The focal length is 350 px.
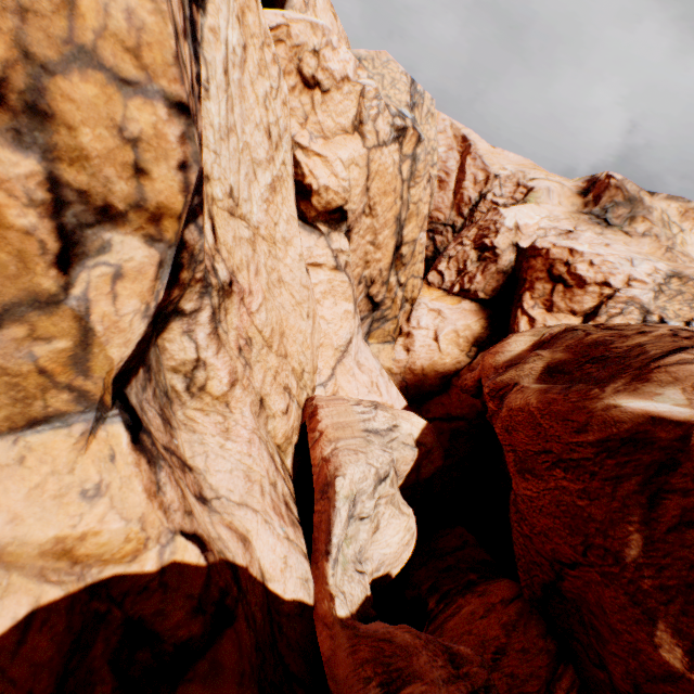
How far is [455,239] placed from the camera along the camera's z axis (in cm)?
3731

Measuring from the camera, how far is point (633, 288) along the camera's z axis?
1013 inches

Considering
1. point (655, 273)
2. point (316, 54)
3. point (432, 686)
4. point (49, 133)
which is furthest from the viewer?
point (655, 273)

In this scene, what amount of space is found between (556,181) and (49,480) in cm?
4787

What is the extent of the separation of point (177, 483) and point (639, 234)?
138 ft

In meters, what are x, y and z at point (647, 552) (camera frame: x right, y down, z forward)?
(7.64, 5.21, 8.80)

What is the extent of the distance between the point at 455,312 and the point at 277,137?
2308 cm

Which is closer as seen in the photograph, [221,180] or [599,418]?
[599,418]

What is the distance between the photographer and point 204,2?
372 inches

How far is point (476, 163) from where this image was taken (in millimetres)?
39500

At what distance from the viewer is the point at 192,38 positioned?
7.22 m

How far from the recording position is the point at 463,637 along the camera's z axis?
44.7ft

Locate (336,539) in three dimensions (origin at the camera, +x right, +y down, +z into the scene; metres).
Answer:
(-0.31, 5.70, 10.28)

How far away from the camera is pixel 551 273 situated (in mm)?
27984

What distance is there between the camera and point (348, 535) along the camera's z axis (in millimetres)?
11914

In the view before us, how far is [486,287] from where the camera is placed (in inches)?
1265

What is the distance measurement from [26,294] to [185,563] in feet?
18.2

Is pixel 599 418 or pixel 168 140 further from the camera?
pixel 599 418

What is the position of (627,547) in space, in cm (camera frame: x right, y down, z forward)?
(735, 524, 909)

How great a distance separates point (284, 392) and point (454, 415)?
66.8 feet

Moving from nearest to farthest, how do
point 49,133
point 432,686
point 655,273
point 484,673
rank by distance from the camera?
point 49,133, point 432,686, point 484,673, point 655,273

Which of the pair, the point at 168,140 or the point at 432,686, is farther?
the point at 432,686

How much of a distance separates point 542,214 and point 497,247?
7468mm
